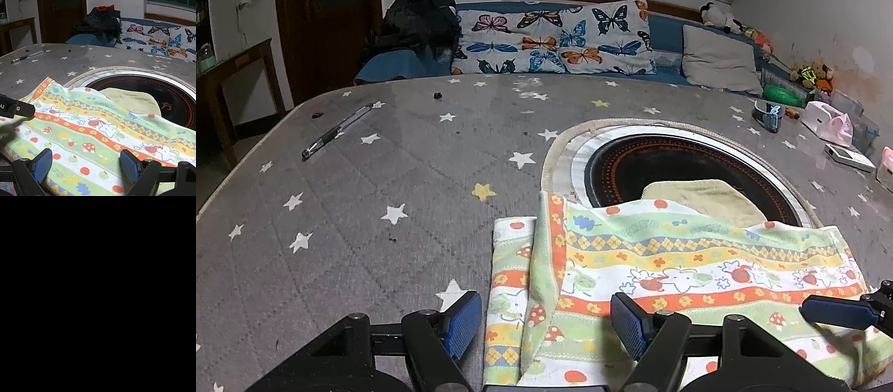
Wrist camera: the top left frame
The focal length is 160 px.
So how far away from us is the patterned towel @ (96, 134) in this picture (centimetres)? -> The camera is 18.3 cm from the patterned towel @ (96, 134).
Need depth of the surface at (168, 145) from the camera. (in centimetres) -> 17.8 cm or so.
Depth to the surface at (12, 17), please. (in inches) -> That's 98.1 in.
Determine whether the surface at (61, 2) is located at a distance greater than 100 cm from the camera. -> Yes.
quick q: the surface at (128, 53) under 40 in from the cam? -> Yes.
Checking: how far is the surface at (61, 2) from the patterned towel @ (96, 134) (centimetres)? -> The distance is about 257.6 cm.
